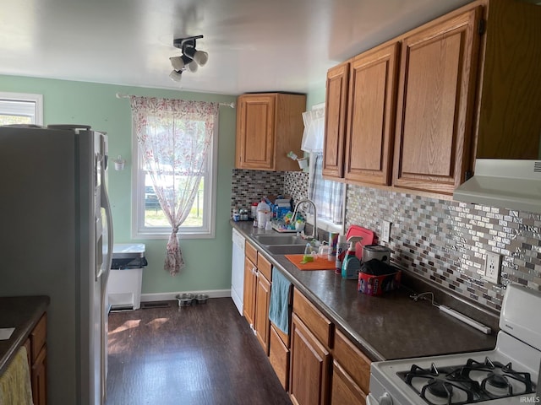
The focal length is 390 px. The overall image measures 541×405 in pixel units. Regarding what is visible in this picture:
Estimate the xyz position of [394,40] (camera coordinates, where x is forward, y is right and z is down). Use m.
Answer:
(1.92, 0.61, -0.80)

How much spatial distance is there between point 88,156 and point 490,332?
1979 mm

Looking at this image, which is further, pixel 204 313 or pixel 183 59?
pixel 204 313

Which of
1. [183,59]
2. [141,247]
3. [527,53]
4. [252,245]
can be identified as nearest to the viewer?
[527,53]

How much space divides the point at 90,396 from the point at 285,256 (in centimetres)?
140

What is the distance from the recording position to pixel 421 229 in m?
2.10

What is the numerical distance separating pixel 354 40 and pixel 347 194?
115 cm

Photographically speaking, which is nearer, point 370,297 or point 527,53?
point 527,53

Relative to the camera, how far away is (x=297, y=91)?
376 centimetres

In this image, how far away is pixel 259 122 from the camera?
12.8 feet

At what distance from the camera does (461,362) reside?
138 centimetres

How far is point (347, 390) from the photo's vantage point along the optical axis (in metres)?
1.67

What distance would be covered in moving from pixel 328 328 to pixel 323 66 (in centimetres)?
182

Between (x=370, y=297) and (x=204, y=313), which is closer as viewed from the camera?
(x=370, y=297)

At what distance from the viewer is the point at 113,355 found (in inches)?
119

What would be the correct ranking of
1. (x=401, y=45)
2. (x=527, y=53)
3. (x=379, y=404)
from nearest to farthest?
(x=379, y=404)
(x=527, y=53)
(x=401, y=45)

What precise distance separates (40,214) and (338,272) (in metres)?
1.65

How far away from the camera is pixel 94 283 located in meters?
1.99

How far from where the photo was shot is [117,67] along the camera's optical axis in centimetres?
310

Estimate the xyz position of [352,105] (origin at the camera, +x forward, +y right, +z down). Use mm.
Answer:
(2318, 488, -579)

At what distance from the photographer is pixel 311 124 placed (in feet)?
11.4

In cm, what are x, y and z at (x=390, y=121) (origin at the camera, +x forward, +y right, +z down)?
(192, 59, -40)

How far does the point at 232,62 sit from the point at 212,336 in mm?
2266
